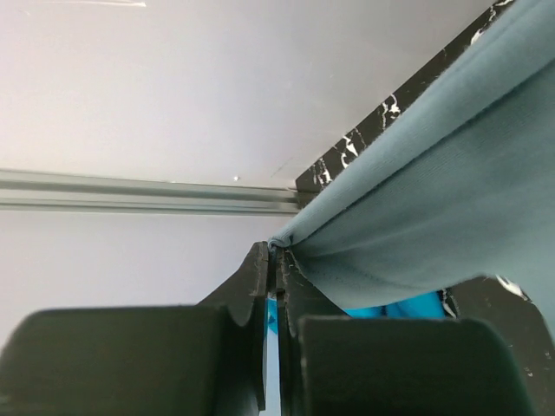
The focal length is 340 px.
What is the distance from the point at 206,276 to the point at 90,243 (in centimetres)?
13.1

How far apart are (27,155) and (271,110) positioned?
0.23m

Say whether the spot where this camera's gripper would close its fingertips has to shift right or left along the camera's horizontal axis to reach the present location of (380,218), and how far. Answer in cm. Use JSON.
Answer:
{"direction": "right", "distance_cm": 4.5}

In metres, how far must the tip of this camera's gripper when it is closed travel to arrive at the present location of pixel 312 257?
0.02

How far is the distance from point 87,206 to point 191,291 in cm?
14.6

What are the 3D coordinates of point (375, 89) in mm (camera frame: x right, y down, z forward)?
(94, -117, 324)

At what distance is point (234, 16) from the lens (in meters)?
0.22

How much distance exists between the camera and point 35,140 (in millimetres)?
288

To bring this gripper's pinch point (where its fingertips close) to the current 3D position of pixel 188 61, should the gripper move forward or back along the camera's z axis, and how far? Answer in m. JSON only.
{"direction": "forward", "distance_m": 0.098}

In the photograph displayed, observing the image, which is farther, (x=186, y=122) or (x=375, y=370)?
(x=186, y=122)

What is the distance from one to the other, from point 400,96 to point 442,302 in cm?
19.3

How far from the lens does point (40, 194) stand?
333 mm

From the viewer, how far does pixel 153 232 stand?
0.39 meters

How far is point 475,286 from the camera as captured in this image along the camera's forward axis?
257 mm

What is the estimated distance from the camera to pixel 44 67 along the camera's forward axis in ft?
0.74

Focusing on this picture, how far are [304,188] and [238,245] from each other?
0.12 meters

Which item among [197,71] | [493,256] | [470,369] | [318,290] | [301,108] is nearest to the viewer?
[470,369]

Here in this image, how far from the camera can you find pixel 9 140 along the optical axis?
0.28m

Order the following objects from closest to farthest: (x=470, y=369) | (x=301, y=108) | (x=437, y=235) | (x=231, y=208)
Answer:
1. (x=470, y=369)
2. (x=437, y=235)
3. (x=301, y=108)
4. (x=231, y=208)

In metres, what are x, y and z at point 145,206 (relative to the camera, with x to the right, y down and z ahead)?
(-0.153, -0.005, 0.387)

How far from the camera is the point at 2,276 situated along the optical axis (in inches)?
11.99

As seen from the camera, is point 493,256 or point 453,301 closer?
point 493,256

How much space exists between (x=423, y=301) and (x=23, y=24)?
337 mm

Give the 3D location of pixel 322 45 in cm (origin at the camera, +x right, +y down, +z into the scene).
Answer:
(3.4, -12.9, 26.1)

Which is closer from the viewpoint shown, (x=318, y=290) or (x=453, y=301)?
(x=318, y=290)

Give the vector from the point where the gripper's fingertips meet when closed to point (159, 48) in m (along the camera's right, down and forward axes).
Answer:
(-0.081, -0.132, 0.082)

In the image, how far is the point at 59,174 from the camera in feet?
1.11
